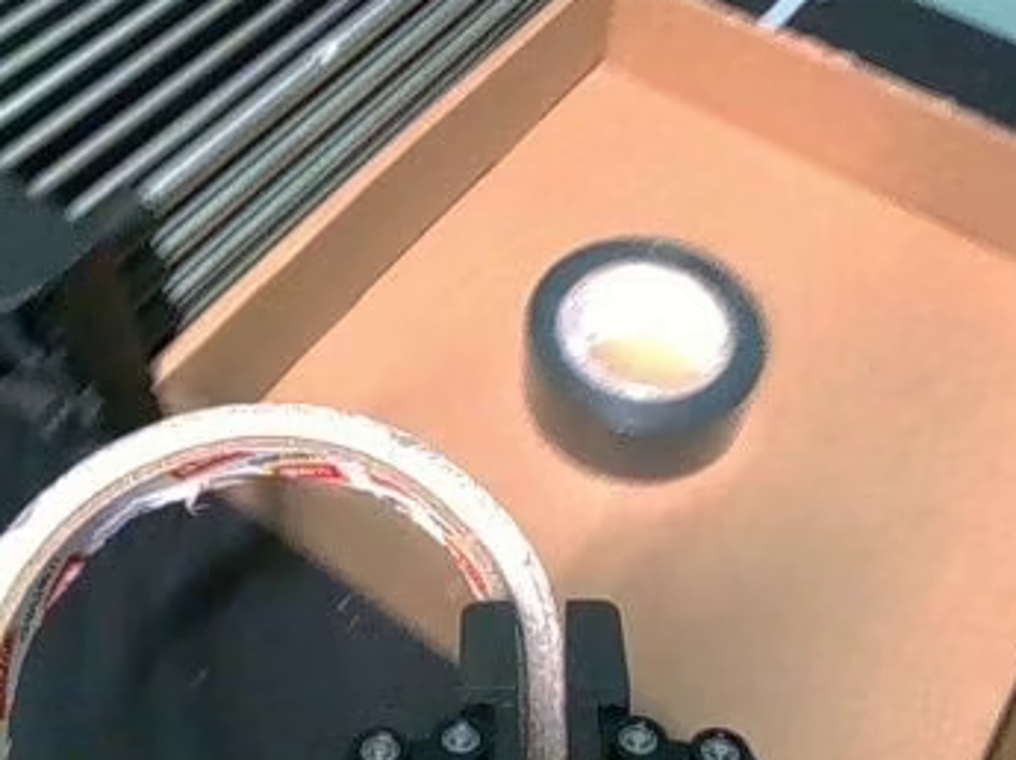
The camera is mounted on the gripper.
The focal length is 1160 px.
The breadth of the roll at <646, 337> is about 57 mm.
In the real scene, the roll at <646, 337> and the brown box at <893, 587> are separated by 82 mm, point to point.
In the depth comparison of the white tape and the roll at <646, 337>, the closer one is the white tape.
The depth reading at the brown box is 271 mm.
